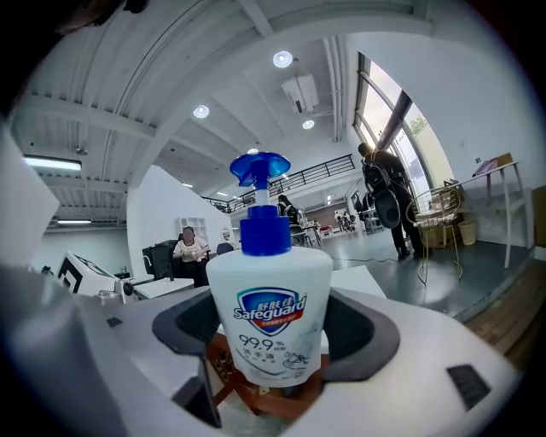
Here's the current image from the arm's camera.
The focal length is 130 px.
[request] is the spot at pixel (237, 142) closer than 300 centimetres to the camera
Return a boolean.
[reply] false
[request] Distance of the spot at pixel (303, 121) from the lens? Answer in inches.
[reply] roughly 190.2 inches
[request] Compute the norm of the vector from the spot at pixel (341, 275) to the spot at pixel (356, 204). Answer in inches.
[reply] roughly 208.6 inches
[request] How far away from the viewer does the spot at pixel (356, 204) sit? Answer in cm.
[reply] roughly 466.6 centimetres
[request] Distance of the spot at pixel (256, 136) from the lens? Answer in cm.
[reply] roughly 583.2 centimetres
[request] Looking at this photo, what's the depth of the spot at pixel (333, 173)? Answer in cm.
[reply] roughly 550.9 centimetres
